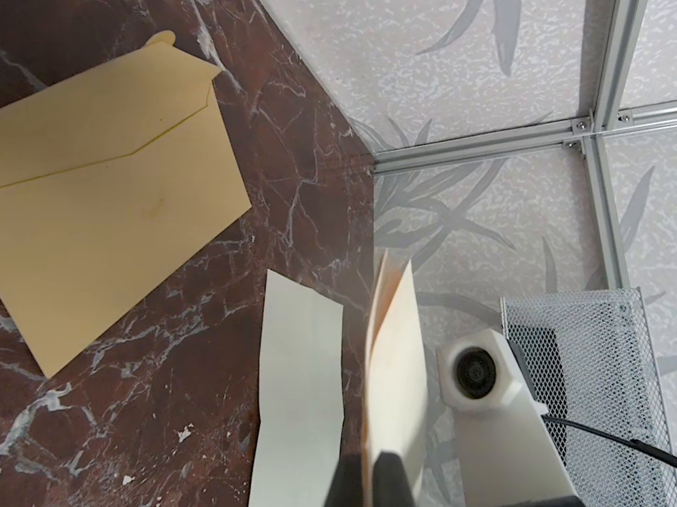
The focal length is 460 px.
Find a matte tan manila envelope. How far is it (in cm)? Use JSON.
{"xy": [90, 184], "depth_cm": 27.6}
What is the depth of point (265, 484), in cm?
40.8
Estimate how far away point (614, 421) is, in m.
0.624
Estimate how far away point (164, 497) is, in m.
0.303
